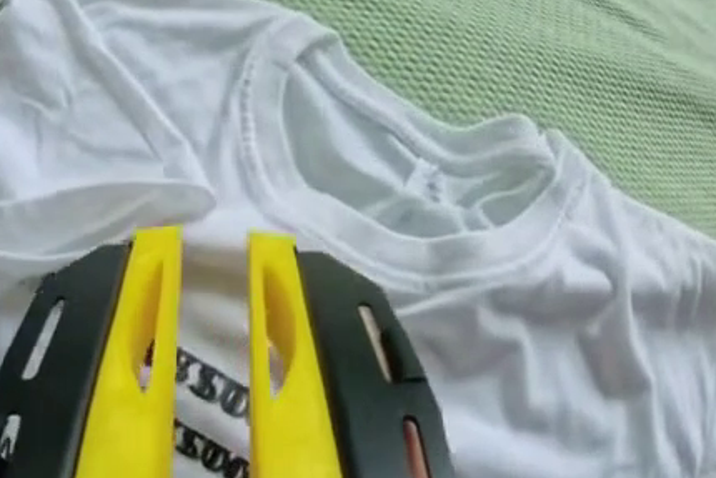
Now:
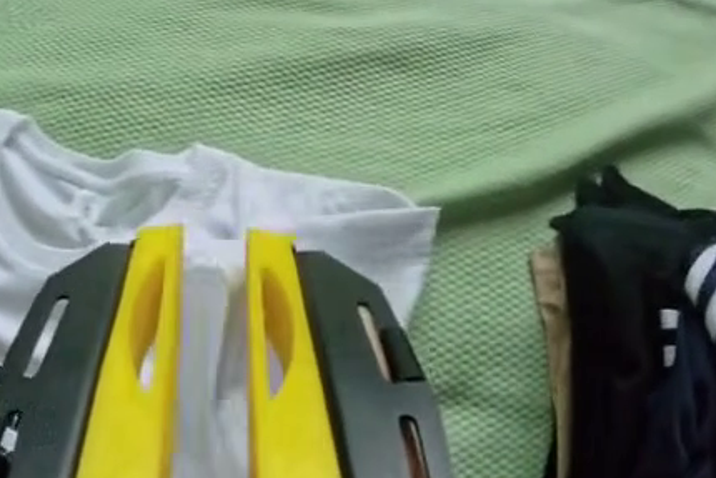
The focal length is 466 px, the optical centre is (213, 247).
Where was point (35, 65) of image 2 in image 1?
out of view
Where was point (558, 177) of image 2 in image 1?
out of view
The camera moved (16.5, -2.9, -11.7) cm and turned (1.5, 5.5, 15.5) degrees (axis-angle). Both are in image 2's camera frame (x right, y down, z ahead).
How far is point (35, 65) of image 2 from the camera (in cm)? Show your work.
In image 1: out of view, so can't triangulate
Depth by eye ≈ 41.6 cm
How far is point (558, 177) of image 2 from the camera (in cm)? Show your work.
In image 1: out of view, so can't triangulate
Depth by eye ≈ 32.7 cm
